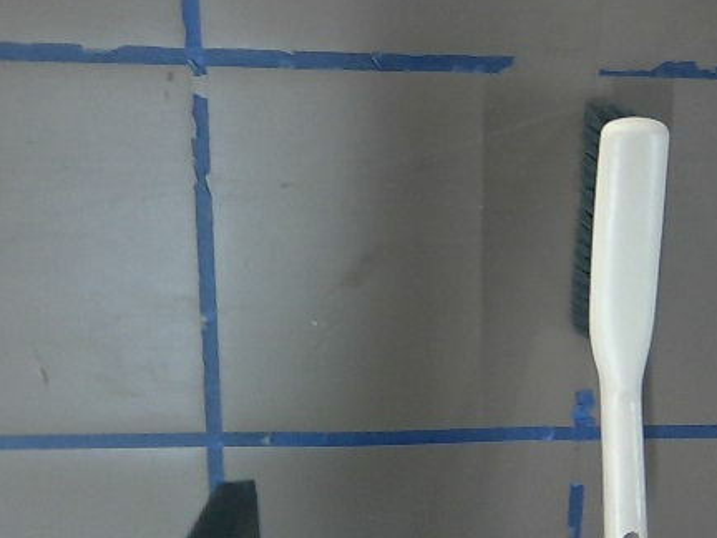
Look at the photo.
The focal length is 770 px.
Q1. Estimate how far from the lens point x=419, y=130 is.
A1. ~0.458 metres.

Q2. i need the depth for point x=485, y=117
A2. ~0.455 metres.

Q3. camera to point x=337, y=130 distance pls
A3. ~0.458 metres.

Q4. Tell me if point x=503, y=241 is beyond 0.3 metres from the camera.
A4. Yes.

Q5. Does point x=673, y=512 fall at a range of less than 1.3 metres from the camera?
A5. Yes.

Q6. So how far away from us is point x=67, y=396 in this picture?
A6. ~0.507 metres.

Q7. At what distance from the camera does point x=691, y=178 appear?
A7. ~0.464 metres.

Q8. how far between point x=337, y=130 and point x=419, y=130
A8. ~0.049 metres.

